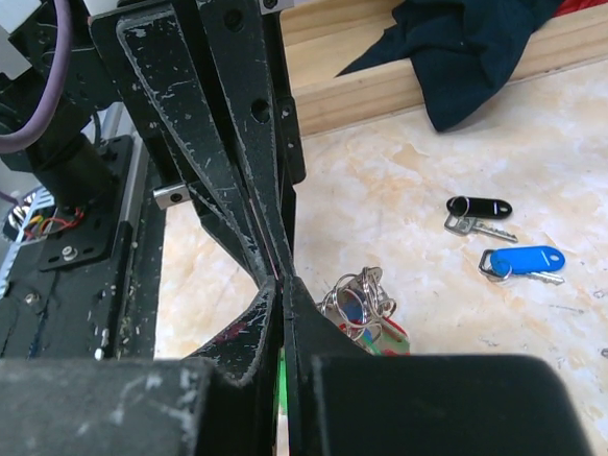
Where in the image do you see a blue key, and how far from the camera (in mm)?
(524, 261), 286 mm

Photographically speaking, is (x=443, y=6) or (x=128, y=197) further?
(x=128, y=197)

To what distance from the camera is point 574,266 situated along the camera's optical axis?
282mm

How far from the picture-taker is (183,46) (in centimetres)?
14.1

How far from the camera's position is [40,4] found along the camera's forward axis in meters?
0.22

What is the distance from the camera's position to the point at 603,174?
1.079 ft

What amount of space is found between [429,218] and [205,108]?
0.23 m

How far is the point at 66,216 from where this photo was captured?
0.42 metres

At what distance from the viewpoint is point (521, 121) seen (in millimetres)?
389

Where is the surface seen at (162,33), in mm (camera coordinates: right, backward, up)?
(-48, -137, 66)

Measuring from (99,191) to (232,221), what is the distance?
12.94 inches

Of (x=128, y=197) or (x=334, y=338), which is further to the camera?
(x=128, y=197)

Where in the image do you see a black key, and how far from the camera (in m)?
(477, 207), 0.325 m

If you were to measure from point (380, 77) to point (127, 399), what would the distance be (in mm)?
415

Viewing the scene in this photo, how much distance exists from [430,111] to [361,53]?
18.0 centimetres

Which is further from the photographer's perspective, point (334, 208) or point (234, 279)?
point (334, 208)

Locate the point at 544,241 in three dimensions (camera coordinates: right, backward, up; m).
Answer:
(0.177, -0.300, -0.010)

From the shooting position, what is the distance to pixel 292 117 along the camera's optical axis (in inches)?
7.65

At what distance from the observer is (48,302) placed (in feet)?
1.16
